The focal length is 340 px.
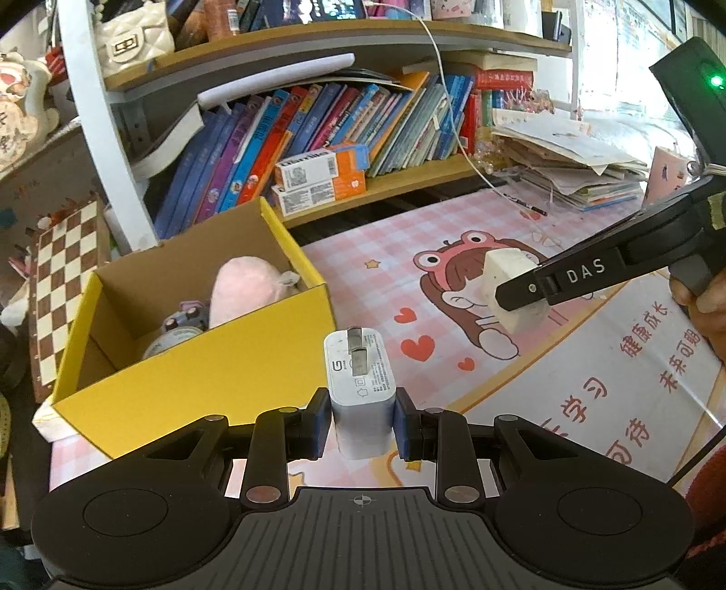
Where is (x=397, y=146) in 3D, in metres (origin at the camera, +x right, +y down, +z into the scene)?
(0.061, -0.306, 0.566)

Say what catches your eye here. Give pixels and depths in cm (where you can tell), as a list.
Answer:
- yellow cardboard box [204,381]: 22.2 cm
- pink plush toy [247,285]: 28.0 cm
- round tin [169,341]
- counter [566,400]: 26.1 cm
- white charger [361,390]: 12.6 cm

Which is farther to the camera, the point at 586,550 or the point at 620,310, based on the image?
the point at 620,310

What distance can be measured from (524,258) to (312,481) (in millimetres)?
229

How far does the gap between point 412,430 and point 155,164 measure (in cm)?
46.2

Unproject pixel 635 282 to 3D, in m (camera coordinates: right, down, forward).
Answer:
(0.382, -0.043, 0.362)

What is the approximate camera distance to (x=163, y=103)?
0.48 metres

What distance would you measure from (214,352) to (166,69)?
0.39 m

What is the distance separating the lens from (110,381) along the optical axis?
18.3 cm

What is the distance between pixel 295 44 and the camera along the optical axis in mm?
411

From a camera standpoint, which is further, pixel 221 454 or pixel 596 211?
pixel 596 211

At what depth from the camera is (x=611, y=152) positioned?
18.39 inches

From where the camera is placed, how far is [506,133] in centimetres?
47.6

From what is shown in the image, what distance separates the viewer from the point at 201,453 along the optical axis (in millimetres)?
72

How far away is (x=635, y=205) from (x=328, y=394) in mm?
781

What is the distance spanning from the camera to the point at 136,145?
485 mm

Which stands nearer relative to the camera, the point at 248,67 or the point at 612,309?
the point at 612,309

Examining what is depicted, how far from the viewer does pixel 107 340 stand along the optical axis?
0.30m
